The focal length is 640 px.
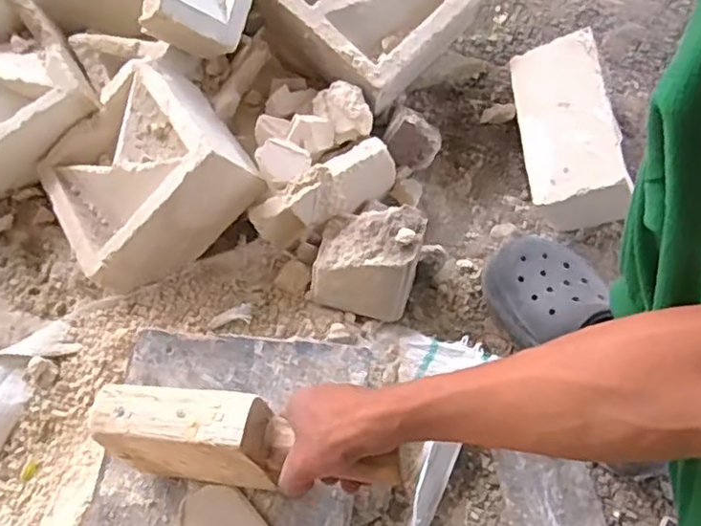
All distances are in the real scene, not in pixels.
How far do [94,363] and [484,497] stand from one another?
1.414ft

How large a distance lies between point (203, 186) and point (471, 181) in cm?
33.5

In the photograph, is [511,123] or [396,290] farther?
[511,123]

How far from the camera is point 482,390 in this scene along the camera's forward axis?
15.69 inches

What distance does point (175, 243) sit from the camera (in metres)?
0.711

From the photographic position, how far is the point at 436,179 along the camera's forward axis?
2.643 feet

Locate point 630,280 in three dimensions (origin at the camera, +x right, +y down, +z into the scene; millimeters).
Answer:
(212, 13, 480)

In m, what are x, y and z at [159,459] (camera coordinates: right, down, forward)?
(-0.162, 0.166, 0.546)

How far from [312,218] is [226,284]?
0.446 feet

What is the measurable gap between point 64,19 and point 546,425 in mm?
798

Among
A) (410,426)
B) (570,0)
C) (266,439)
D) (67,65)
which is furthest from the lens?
(570,0)

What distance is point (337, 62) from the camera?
748 millimetres

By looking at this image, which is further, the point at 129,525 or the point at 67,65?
the point at 67,65

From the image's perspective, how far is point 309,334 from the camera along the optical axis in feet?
2.325

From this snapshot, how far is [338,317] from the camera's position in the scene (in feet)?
2.347

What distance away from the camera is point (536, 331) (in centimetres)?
65.4

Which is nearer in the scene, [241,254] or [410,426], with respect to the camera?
[410,426]

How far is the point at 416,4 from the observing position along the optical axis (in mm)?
767

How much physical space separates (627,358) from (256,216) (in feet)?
1.464

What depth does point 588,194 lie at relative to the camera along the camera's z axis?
0.677 m

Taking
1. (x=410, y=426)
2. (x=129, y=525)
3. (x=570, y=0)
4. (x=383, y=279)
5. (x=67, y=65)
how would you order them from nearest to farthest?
1. (x=410, y=426)
2. (x=129, y=525)
3. (x=383, y=279)
4. (x=67, y=65)
5. (x=570, y=0)

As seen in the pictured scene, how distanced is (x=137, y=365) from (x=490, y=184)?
0.466m

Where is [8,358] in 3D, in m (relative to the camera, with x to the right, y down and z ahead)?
(-0.366, 0.102, 0.694)
